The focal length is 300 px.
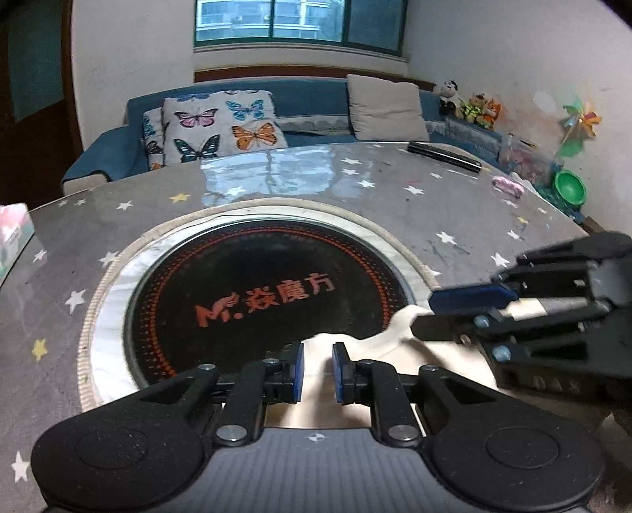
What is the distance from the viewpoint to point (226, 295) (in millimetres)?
238

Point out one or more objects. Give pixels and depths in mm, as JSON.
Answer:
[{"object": "butterfly cushion", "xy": [221, 124], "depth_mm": 1253}, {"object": "black round inset plate", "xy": [269, 300], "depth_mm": 237}, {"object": "cream garment", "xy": [399, 353], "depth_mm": 188}, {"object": "blue sofa", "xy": [308, 95], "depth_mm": 1612}, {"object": "dark remote control", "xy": [444, 156], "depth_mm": 544}, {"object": "counter", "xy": [395, 205], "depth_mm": 368}]

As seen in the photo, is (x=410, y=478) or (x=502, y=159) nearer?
(x=410, y=478)

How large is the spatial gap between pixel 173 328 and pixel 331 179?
30.4 cm

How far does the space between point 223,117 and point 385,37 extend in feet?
7.367

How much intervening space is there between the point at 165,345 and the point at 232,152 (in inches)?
51.17

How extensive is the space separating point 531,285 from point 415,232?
0.623 ft

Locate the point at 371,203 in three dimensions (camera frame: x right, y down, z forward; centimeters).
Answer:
(6.8, -9.6, 36.6)

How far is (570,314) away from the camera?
3.66 inches

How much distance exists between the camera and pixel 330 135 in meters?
1.793

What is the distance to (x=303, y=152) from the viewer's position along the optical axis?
49.9 centimetres

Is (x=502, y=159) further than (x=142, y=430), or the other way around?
(x=502, y=159)

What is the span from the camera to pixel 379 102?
1720mm

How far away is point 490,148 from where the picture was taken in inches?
67.13

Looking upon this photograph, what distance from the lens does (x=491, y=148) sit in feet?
5.551

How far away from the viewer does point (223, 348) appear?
0.655 ft

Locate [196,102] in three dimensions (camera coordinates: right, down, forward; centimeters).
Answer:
(-63.3, -91.0, 123.3)

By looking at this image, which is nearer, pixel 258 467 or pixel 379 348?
pixel 258 467
